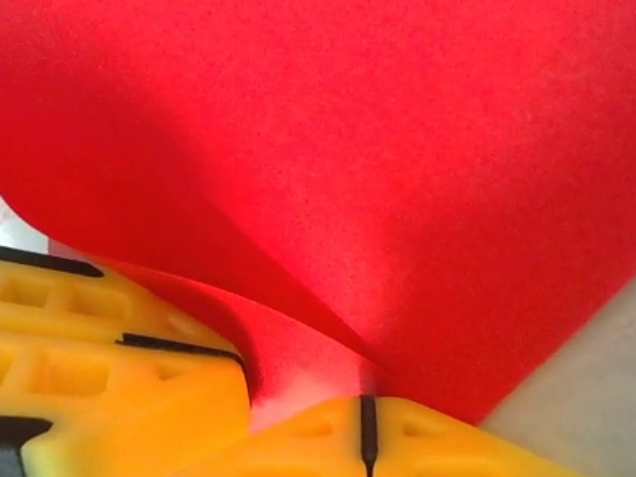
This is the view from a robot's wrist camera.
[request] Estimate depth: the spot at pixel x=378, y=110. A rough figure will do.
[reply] 3in
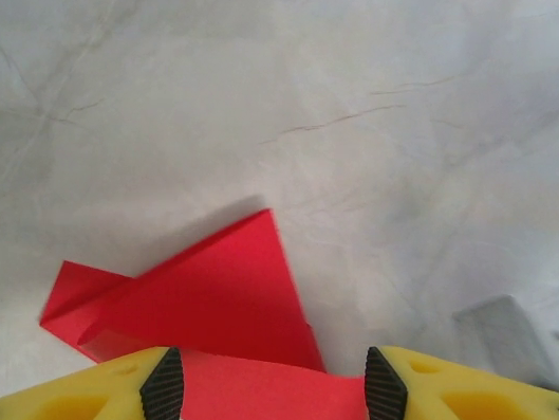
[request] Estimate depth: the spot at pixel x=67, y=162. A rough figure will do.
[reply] 4in
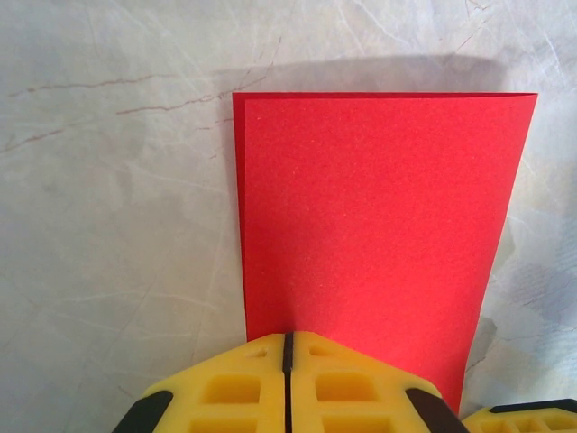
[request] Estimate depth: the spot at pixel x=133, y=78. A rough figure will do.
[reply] 2in
